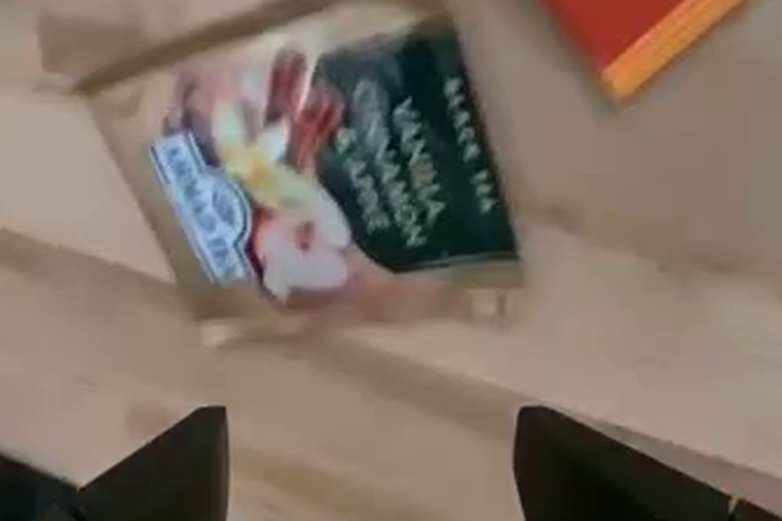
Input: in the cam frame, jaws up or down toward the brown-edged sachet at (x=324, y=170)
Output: up
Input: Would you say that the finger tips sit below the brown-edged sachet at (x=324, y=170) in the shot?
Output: yes
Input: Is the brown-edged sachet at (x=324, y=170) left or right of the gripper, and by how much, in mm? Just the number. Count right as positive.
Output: -8
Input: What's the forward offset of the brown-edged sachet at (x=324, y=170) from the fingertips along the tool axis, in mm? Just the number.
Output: 47
